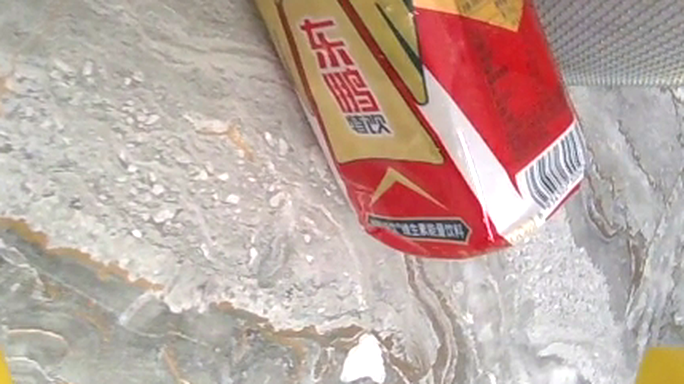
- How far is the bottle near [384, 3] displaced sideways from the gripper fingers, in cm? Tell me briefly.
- From here, 1.6 cm to the right.
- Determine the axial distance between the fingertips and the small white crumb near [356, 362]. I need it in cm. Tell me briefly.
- 9.9 cm more.
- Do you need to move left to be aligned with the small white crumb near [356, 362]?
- no
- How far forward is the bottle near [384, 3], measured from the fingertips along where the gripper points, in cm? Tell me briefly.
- Around 8.5 cm forward.
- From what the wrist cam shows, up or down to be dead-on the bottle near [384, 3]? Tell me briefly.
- Move the hand up.
